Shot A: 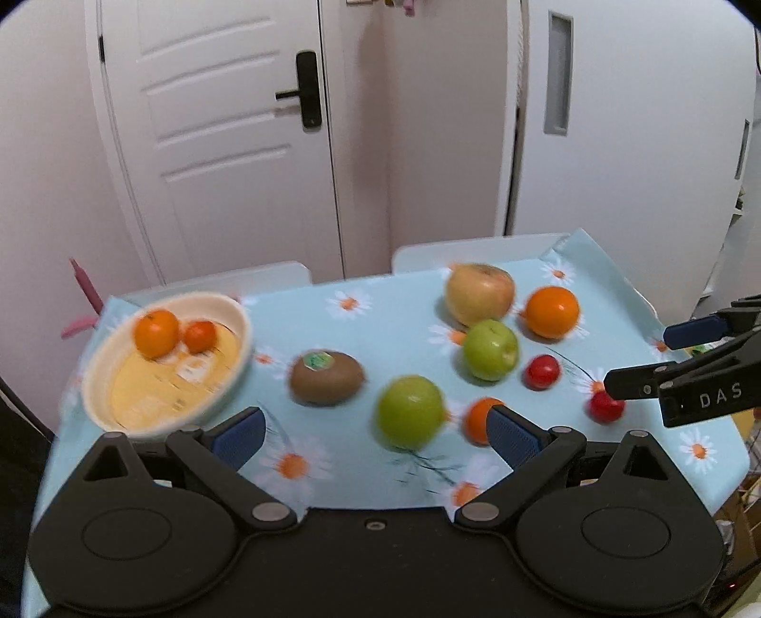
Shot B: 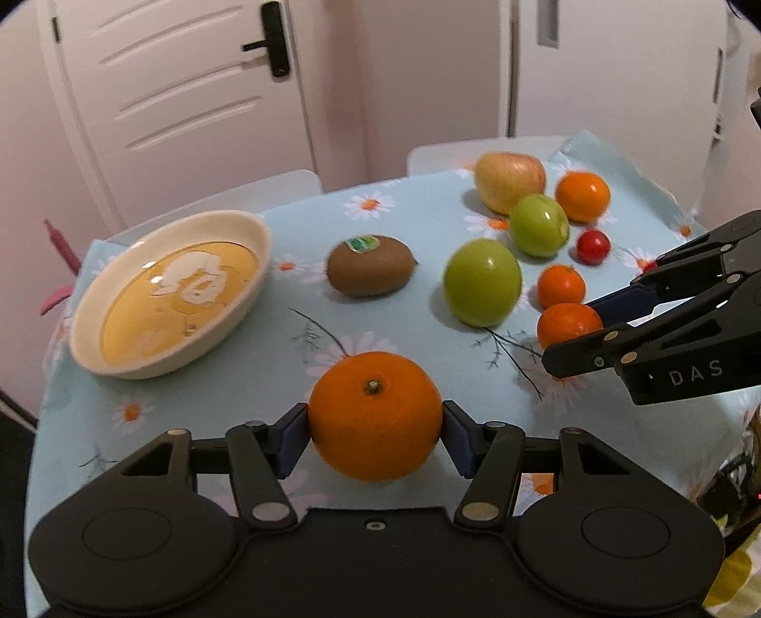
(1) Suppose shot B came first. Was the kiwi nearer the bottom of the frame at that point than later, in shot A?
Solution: No
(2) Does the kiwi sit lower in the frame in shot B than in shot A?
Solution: No
